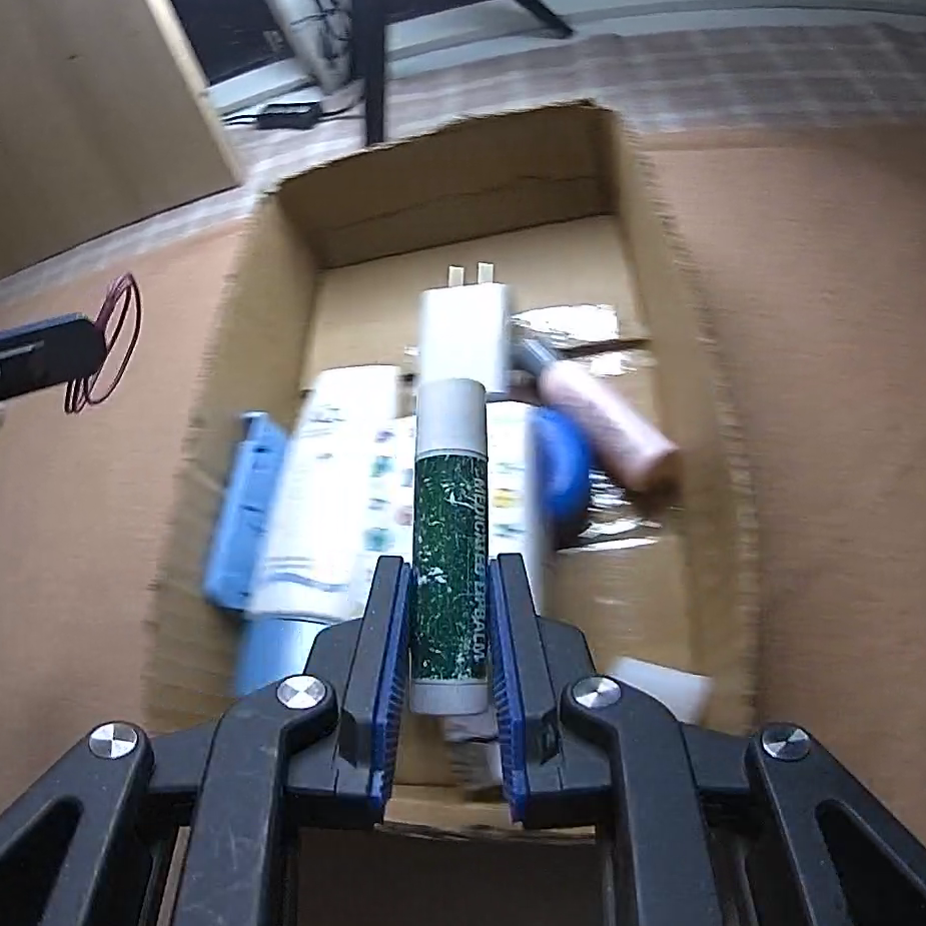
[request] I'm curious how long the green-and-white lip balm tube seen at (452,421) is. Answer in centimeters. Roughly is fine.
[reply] 7
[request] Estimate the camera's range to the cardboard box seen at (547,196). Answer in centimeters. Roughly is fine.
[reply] 28
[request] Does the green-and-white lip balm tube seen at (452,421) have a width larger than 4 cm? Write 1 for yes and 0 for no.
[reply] 0
